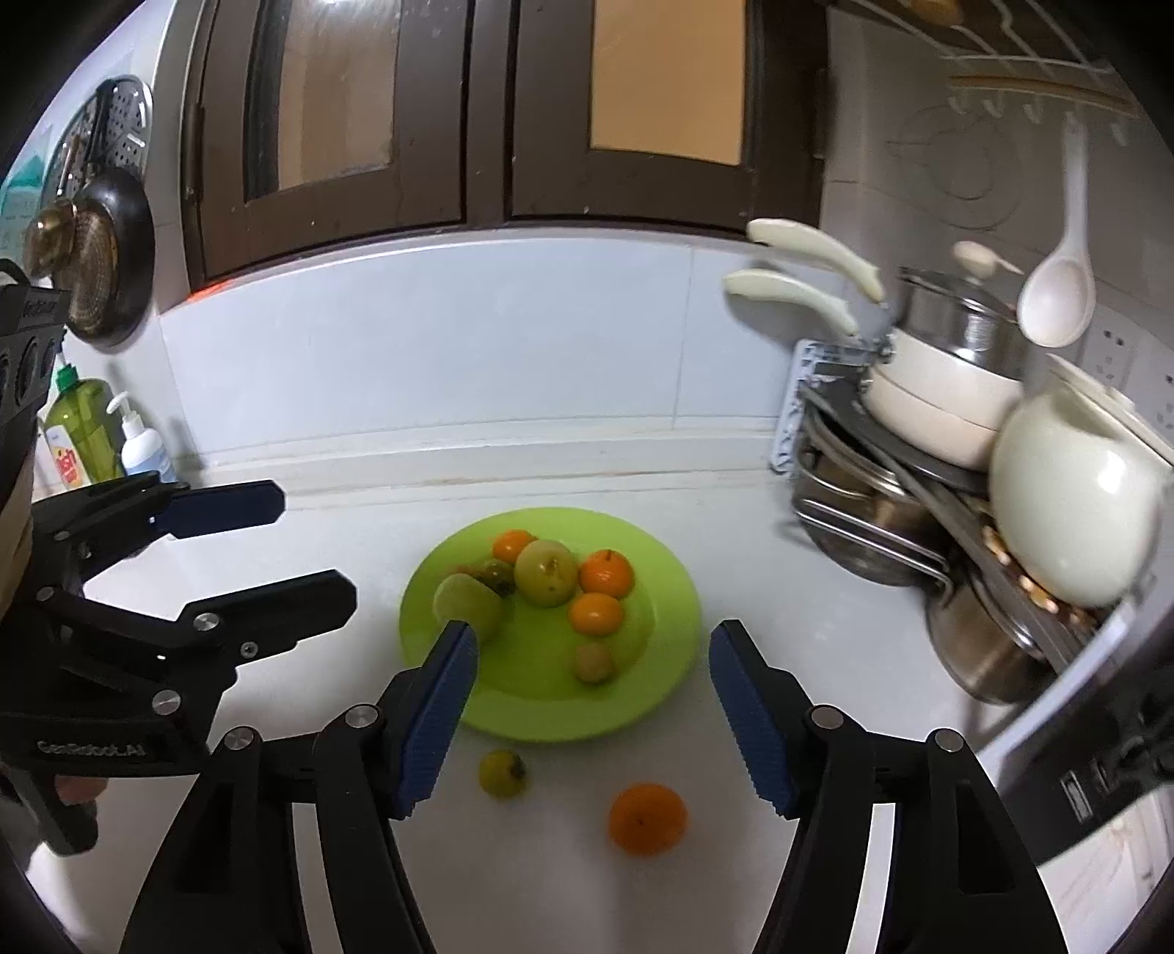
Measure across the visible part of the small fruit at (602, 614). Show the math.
Physical span ≈ 3.9 cm
Edges: (568, 614), (624, 614)
Span in the image = 624 - 568 = 56 px
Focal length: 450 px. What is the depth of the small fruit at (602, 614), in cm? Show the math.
Depth = focal length × physical span / span in the image = 450 × 3.9 / 56 = 31.3 cm
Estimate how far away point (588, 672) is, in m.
0.273
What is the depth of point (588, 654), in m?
0.278
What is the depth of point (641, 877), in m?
0.183
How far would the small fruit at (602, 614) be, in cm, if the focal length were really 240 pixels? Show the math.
Depth = focal length × physical span / span in the image = 240 × 3.9 / 56 = 16.7 cm
